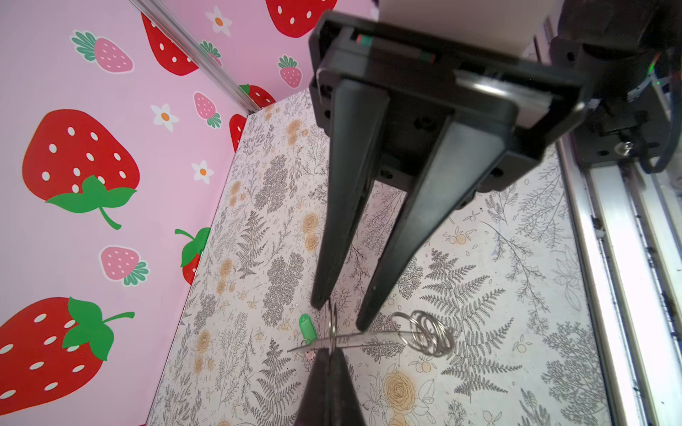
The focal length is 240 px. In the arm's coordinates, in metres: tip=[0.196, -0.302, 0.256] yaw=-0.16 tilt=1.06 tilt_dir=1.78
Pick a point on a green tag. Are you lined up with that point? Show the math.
Green tag: at (309, 333)
Spot straight below the gripper: (443, 357)
Gap right in the picture ≈ -0.193 m
Gap up in the picture ≈ 0.034 m
Picture right, in the arm's axes = (cos(yaw), sin(yaw)) = (cos(-0.16), sin(-0.16)) = (0.987, -0.159)
Picture up, in the arm's axes = (-sin(yaw), cos(yaw)) = (0.159, 0.987)
Move = gap right × picture right + gap up × picture up = -0.193 × (0.987, -0.159) + 0.034 × (0.159, 0.987) = (-0.185, 0.064) m
Goal = tip + move = (0.196, -0.302) + (-0.185, 0.064) = (0.011, -0.238) m
Distance to move = √((-0.185)² + 0.064²) = 0.196 m
Lined up (within 0.02 m)? 0.196 ≥ 0.02, so no
